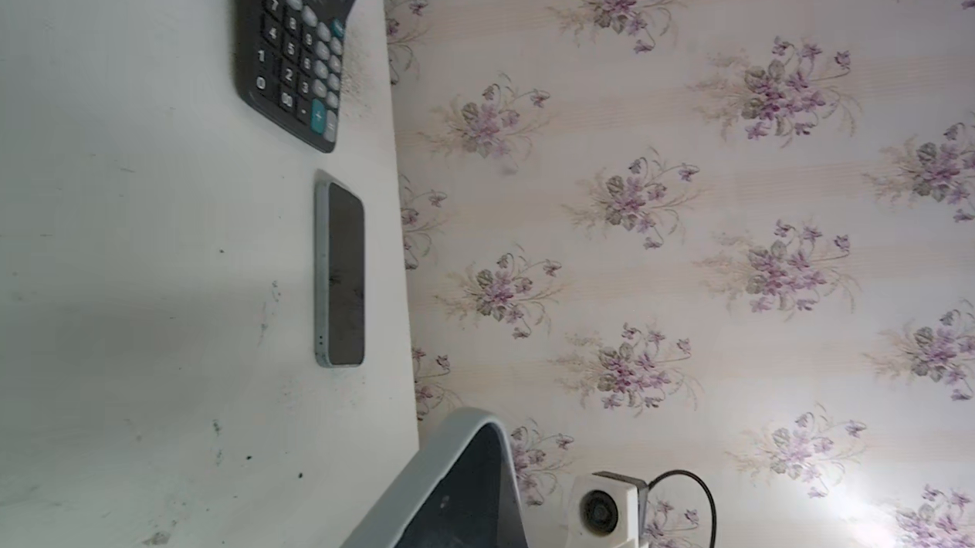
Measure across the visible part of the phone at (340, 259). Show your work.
True span ≈ 15.0 cm
Opposite edges: (340, 184), (340, 367)
Apparent span = 367 - 184 = 183 px
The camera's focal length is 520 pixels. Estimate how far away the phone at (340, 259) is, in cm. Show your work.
Depth = focal length * true span / apparent span = 520 * 15.0 / 183 = 42.6 cm
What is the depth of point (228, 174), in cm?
33.1
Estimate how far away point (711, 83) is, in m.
0.667
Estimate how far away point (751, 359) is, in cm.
70.7
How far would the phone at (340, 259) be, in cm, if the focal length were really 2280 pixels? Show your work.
Depth = focal length * true span / apparent span = 2280 * 15.0 / 183 = 186.9 cm
